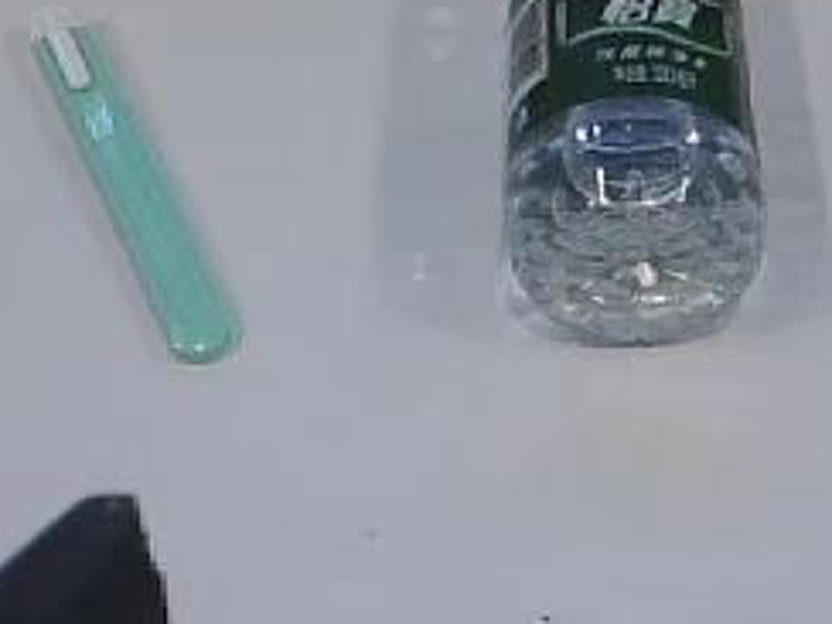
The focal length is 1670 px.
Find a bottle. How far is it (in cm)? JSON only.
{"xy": [629, 63], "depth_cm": 38.1}
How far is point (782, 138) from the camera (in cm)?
44.2
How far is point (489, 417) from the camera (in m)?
0.390
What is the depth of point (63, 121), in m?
0.455
